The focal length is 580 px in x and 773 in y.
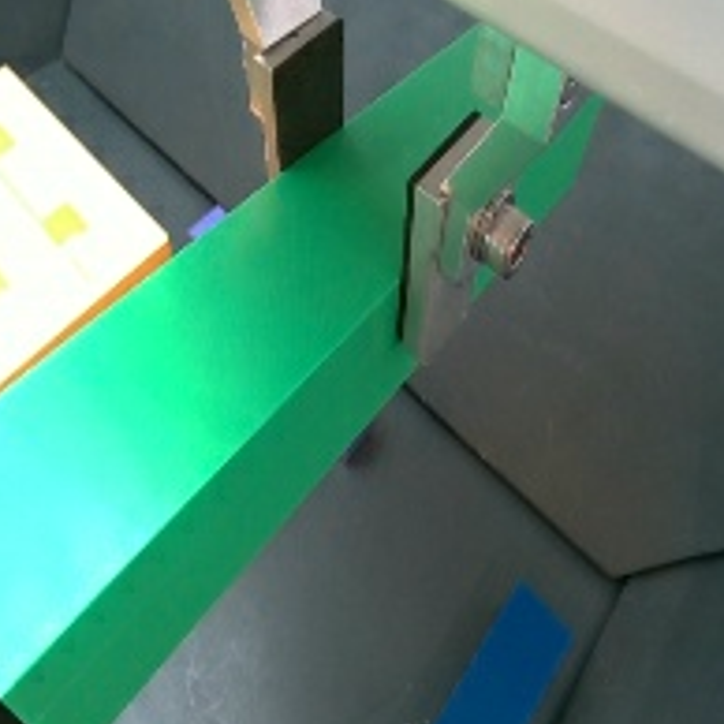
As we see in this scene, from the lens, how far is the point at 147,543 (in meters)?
0.101

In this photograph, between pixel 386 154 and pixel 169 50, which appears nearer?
pixel 386 154

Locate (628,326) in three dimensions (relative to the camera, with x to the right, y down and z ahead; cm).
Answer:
(16.9, -1.7, 37.8)

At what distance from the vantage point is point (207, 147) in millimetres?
517

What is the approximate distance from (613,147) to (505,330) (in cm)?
10.9

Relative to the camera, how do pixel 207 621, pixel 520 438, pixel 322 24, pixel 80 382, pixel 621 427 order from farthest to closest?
pixel 520 438 > pixel 621 427 > pixel 207 621 > pixel 322 24 > pixel 80 382

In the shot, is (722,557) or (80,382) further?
(722,557)

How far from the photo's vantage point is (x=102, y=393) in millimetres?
116

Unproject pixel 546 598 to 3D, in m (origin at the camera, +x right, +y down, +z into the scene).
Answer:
(0.122, 0.118, 0.388)

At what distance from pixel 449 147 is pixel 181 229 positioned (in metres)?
0.419

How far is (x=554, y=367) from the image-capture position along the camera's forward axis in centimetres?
40.0

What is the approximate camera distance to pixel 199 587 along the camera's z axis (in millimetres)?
121

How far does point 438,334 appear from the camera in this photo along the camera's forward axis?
148mm

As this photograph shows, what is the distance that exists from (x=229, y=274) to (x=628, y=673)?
0.319m

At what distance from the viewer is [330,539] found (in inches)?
15.40

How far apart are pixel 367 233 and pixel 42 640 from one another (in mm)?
97

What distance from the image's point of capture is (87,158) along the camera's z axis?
18.09 inches

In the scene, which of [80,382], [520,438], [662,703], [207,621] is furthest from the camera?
[520,438]

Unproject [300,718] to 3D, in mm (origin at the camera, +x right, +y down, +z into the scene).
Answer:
(-36, 158, 338)

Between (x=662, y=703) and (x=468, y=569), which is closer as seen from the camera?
(x=662, y=703)

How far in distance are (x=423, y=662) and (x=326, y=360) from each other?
10.92 inches

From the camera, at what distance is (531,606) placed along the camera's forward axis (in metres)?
0.346

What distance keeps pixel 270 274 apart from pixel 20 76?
1.927ft
